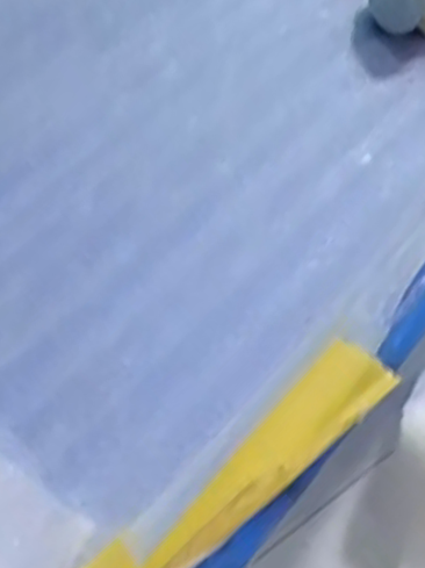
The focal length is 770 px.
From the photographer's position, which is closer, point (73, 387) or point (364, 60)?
point (73, 387)

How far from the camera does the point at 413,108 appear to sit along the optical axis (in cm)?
22.1

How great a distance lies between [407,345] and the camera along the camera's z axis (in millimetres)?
153

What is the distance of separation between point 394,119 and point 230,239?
2.43 inches

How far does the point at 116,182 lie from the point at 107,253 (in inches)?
0.82

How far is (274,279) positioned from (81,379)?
5.2 cm

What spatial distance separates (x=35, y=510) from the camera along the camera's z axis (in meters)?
0.15

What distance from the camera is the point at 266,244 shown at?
19.1 centimetres

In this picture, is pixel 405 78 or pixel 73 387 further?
pixel 405 78

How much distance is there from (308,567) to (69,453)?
0.05 m

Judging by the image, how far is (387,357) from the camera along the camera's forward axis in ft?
0.48

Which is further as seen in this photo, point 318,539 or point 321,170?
point 321,170

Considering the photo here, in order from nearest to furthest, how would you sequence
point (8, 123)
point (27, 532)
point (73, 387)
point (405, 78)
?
point (27, 532) < point (73, 387) < point (8, 123) < point (405, 78)

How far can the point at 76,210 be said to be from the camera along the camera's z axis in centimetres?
18.8

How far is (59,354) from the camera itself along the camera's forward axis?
0.556 ft

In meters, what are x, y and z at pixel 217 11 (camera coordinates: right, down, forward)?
(0.001, -0.079, 0.228)

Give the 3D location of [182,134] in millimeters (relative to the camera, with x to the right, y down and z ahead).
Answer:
(-8, -39, 204)

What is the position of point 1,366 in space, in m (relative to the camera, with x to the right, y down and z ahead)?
(-0.046, 0.018, 0.166)

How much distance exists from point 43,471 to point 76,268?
0.160 ft

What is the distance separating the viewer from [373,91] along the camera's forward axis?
0.728 feet

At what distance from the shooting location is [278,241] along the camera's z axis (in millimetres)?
192

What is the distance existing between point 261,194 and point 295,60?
4.8cm

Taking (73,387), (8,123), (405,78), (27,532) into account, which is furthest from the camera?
(405,78)
